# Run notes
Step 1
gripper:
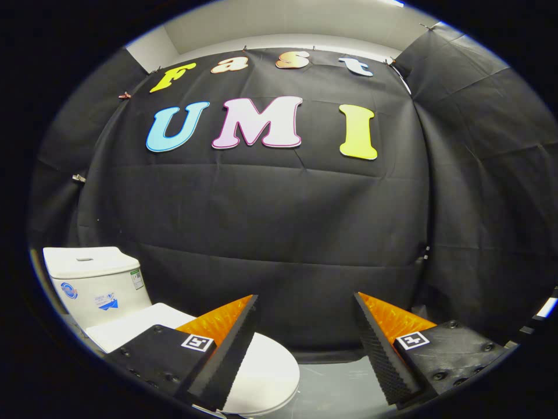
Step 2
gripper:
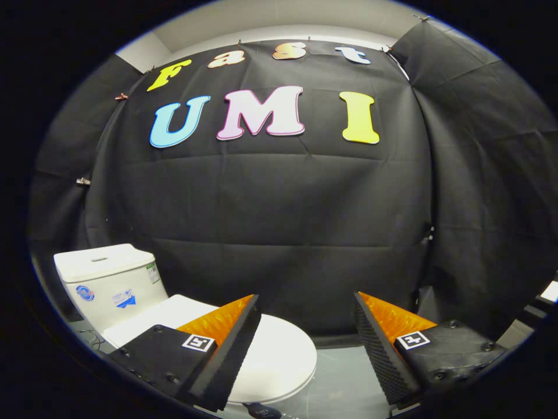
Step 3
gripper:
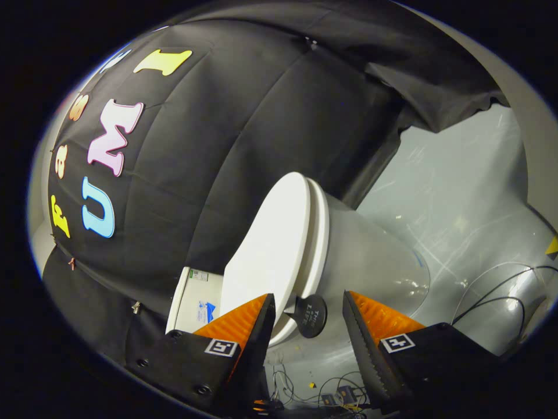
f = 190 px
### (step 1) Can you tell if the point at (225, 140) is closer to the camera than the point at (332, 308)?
No

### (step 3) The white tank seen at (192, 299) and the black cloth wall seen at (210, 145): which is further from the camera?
The black cloth wall

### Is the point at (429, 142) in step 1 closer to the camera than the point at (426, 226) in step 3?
No

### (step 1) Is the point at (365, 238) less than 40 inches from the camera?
Yes

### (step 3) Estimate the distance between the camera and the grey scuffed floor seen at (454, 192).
About 17 inches

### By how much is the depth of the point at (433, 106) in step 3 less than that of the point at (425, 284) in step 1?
4 inches

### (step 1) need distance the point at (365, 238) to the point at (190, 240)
About 26 inches

